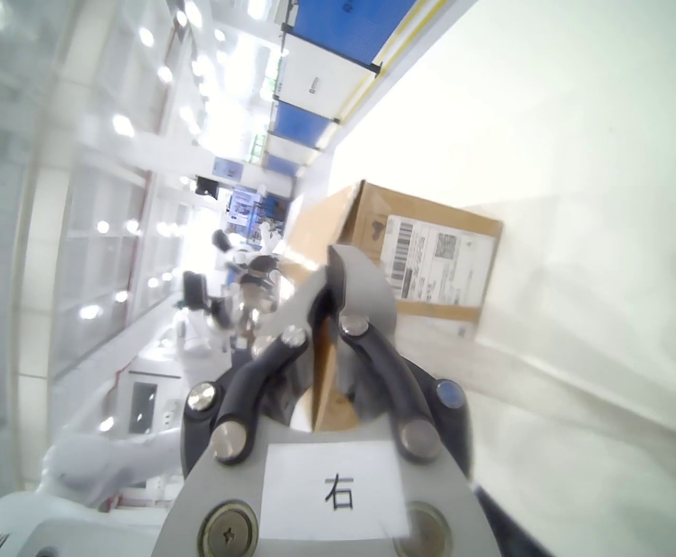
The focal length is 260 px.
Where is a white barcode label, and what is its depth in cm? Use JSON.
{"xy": [428, 261], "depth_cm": 24.0}
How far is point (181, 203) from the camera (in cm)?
607.6
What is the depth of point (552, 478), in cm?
17.6
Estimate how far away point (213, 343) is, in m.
0.51
